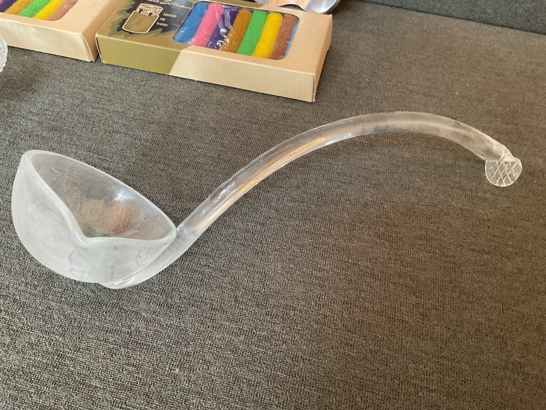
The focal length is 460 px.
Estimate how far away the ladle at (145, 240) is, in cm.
31.5
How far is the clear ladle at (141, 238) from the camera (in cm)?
31.5
